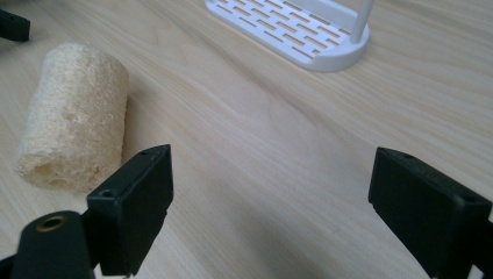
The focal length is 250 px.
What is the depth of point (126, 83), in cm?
17.5
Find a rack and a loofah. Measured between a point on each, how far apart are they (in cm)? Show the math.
Rack: at (297, 35), depth ≈ 21.7 cm
Loofah: at (74, 136), depth ≈ 13.0 cm
Difference in the image plane ≈ 15.9 cm
Depth difference = 21.7 - 13.0 = 8.7 cm
Distance = sqrt(difference in the image plane^2 + depth difference^2) = sqrt(15.9^2 + 8.7^2) = 18.1 cm
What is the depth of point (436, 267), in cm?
6.6
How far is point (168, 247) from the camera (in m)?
0.139
